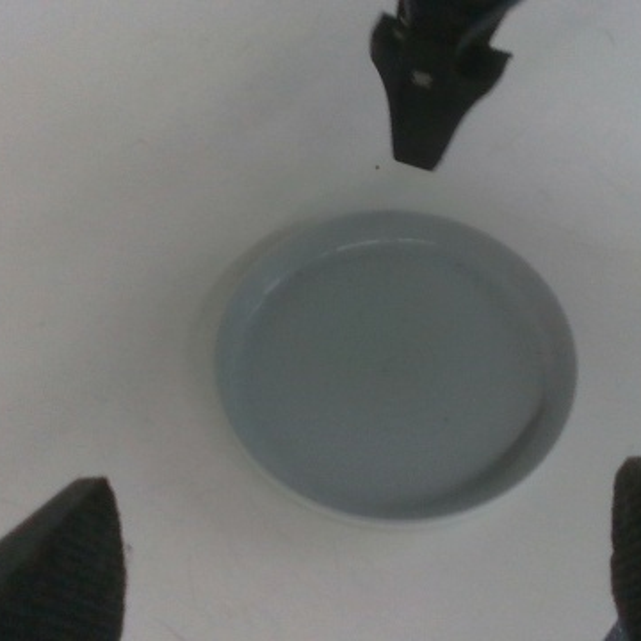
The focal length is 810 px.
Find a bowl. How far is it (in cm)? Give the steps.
Pixel: (396, 364)
Endpoints: (216, 366), (574, 366)
Apparent size = 574 - 216 = 358 px
True size ≈ 18.8 cm
Distance from the camera = focal length * true size / apparent size = 810 * 18.8 / 358 = 42.5 cm
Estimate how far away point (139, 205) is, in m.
0.533
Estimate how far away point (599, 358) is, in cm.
45.0
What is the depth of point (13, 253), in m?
0.497
